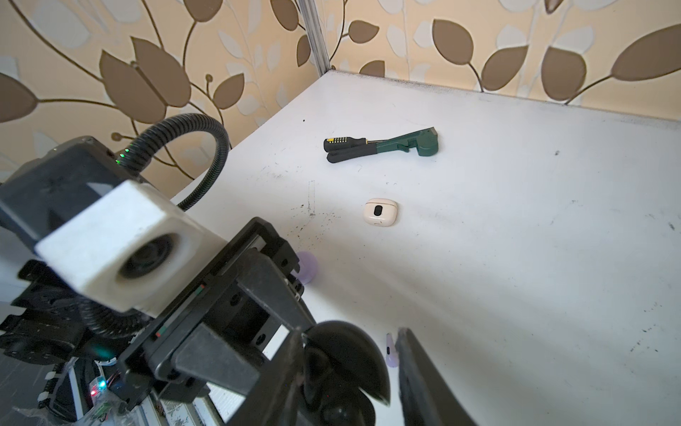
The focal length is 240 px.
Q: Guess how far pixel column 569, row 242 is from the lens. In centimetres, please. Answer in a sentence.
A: It's 31.3 cm away.
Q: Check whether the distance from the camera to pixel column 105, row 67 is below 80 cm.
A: Yes
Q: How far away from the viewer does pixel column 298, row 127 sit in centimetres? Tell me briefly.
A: Maybe 61.9 cm.
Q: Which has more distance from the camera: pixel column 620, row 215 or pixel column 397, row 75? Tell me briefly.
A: Looks like pixel column 397, row 75.
